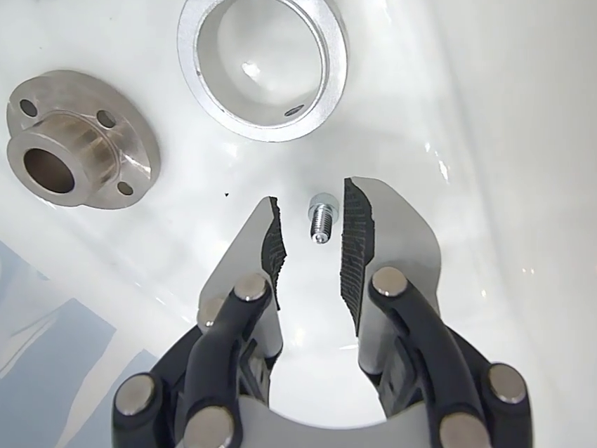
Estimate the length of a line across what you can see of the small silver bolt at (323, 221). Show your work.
Physical span ≈ 2.1 cm
Edge pixels: (323, 192), (323, 244)
Span in pixels = 244 - 192 = 52 px
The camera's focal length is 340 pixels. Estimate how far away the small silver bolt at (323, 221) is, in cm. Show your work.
Depth = focal length * physical span / span in pixels = 340 * 2.1 / 52 = 13.7 cm
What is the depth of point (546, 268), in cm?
16.0
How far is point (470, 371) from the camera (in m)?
0.072
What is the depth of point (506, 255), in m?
0.158
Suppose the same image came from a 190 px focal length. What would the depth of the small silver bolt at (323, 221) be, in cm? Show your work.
Depth = focal length * physical span / span in pixels = 190 * 2.1 / 52 = 7.7 cm
